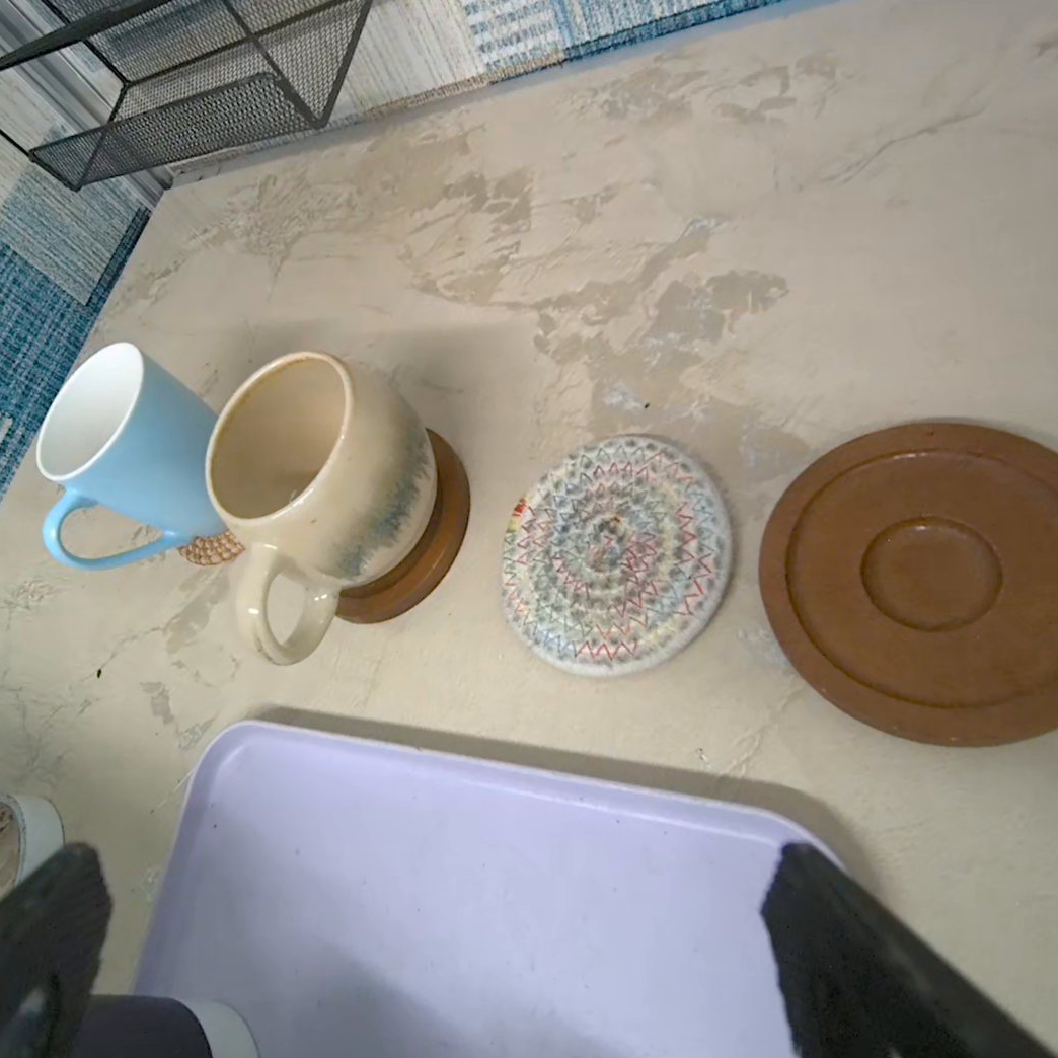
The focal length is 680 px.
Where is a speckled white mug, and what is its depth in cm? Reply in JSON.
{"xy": [336, 466], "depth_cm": 29.0}
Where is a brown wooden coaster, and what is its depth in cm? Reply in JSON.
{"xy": [951, 558], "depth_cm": 24.2}
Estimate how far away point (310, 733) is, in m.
0.351
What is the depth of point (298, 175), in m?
0.613
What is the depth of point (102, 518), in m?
0.542
